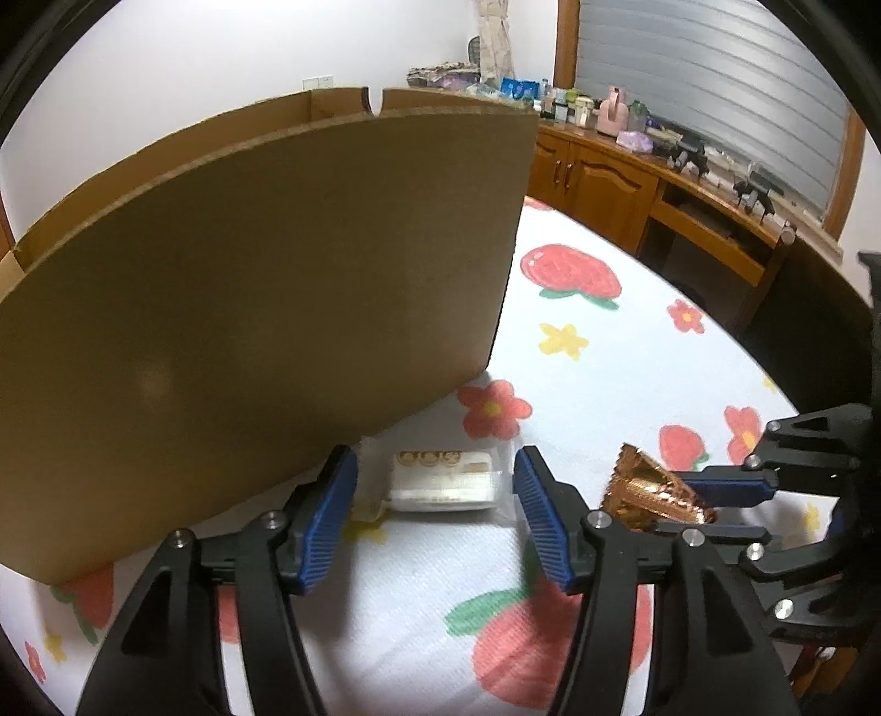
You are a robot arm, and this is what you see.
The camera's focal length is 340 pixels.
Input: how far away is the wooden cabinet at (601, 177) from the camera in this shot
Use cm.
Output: ~99 cm.
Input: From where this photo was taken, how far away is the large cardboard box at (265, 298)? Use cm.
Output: ~7 cm.
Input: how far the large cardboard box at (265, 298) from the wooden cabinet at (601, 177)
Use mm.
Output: ~1298 mm.
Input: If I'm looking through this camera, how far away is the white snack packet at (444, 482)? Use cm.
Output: ~13 cm.
